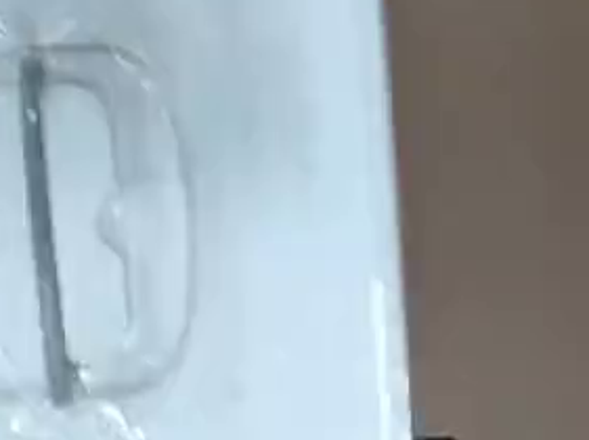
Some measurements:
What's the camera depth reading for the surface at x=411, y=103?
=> approx. 10.6 in
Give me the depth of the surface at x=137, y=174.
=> approx. 10.4 in
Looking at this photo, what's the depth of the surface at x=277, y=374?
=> approx. 10.9 in
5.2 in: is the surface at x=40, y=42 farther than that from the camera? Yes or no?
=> yes
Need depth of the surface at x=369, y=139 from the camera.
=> approx. 10.6 in
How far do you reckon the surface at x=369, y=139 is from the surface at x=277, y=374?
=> approx. 3.3 in
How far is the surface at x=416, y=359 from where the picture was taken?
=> approx. 11.1 in
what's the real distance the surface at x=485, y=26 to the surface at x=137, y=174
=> approx. 4.9 in
